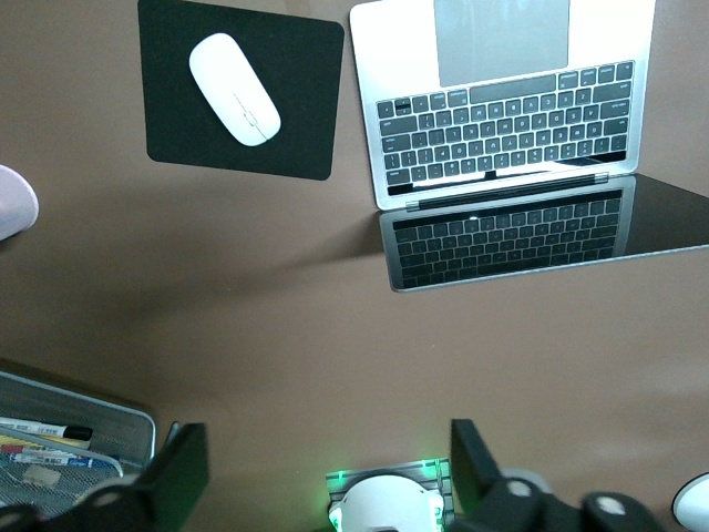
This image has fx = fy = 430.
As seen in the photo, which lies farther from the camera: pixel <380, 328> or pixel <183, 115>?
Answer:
pixel <380, 328>
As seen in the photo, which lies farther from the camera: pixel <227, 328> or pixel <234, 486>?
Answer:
pixel <234, 486>
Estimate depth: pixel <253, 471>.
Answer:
66.3 cm
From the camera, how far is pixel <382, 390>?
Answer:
60.6 cm
